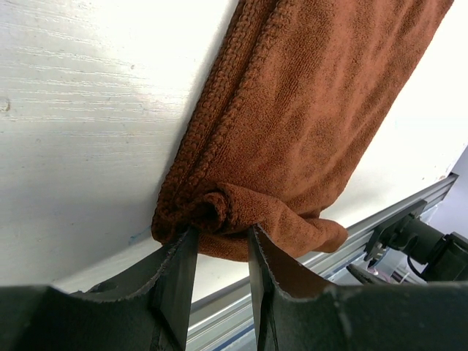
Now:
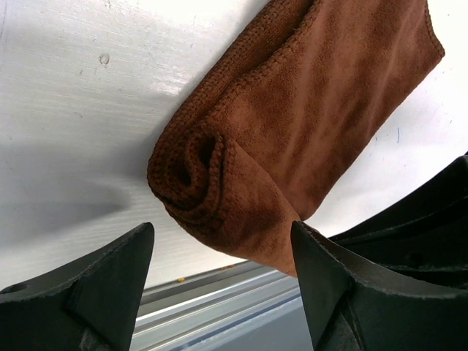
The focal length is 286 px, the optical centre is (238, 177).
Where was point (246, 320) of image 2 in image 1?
[244, 333]
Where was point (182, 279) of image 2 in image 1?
hidden
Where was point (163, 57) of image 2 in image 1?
[94, 88]
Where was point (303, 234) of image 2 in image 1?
on the gripper
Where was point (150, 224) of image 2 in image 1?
on the gripper
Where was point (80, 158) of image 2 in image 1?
[0, 232]
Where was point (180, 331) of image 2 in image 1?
out of view
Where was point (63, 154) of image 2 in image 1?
out of view
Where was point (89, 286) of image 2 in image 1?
on the gripper
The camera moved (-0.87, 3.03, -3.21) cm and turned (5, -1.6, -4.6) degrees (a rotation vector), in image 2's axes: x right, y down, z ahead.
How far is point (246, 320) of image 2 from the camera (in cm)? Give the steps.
Same point in image 1: (244, 333)
Lens distortion: small
Corrected for the turn = (244, 333) rotated by (-5, 1.6, 4.6) degrees = (238, 367)
Disparity in y = 367 − 320 = 47 px
Pixels from centre = 367 − 177 = 190 px
Depth = (focal length × move down − pixels from centre × move ahead) ÷ disparity = (286 × 3.03 − 190 × (-3.21)) ÷ 47 = (866.58 − (-609.9)) ÷ 47 = 1476.48 ÷ 47 = 31.4 cm
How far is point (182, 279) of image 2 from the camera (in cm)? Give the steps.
Same point in image 1: hidden, so can't triangulate
Estimated depth ≈ 22.6 cm
